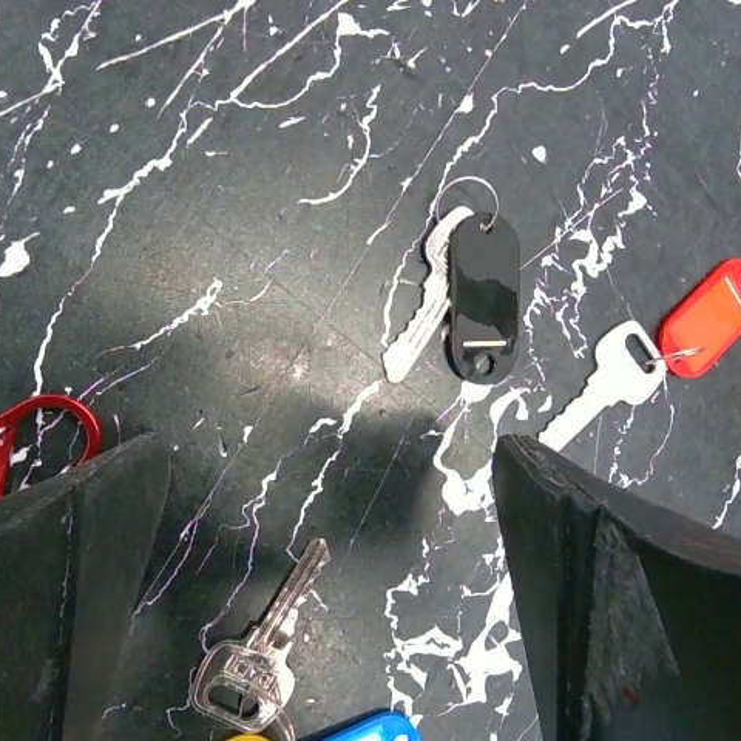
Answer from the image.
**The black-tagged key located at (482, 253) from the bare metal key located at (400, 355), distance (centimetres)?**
I'd say 3.7 centimetres.

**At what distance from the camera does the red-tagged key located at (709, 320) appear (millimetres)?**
Roughly 196 millimetres from the viewpoint.

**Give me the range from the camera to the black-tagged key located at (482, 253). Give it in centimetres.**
Its depth is about 17.0 centimetres.

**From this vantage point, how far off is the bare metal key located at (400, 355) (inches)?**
Around 6.7 inches.

